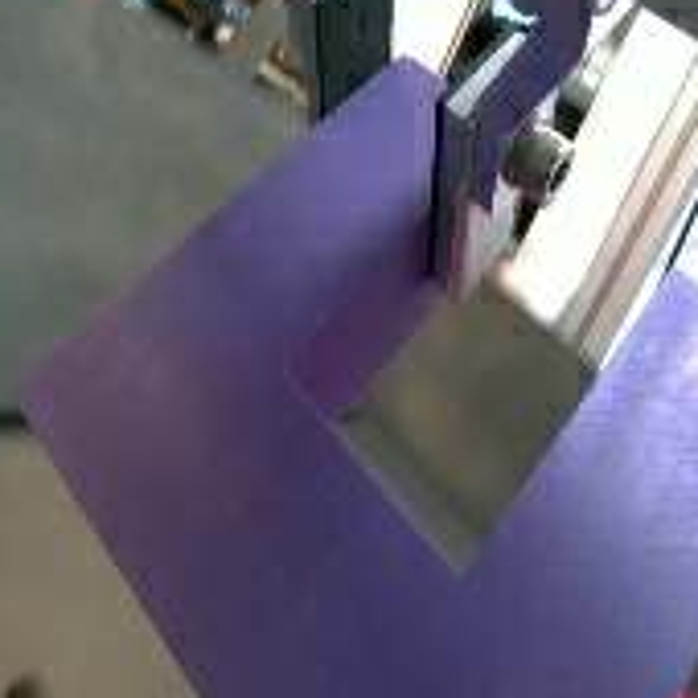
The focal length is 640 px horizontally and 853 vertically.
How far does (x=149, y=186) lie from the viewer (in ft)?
1.348

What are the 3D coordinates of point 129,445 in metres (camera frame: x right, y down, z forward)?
(-0.047, 0.016, 0.140)

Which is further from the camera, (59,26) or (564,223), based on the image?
(564,223)

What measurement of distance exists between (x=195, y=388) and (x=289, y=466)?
0.026 m

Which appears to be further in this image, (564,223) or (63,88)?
(564,223)

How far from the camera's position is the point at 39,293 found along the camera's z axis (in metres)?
0.333

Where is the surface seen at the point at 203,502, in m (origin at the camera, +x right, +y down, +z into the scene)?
(-0.030, 0.024, 0.134)

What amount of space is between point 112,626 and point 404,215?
0.603 feet

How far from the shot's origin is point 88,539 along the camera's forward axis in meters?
0.291

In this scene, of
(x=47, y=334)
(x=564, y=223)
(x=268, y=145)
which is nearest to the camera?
(x=47, y=334)

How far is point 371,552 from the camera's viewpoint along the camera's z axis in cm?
12.9

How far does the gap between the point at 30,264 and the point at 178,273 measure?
211 millimetres

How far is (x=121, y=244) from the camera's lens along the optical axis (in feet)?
1.258

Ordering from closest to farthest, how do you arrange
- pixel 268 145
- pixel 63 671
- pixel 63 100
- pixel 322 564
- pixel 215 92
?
pixel 322 564 → pixel 63 671 → pixel 63 100 → pixel 215 92 → pixel 268 145

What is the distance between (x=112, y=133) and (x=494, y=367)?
1.080 feet

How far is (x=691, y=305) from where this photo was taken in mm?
154

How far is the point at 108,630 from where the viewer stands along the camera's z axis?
0.261 metres

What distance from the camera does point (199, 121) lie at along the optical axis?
462 mm

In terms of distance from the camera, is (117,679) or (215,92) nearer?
(117,679)

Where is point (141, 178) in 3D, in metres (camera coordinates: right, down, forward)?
(-0.130, -0.081, 0.406)

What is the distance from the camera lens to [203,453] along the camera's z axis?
0.139 meters

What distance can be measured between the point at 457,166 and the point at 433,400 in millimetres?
418

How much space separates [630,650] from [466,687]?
3.2 cm
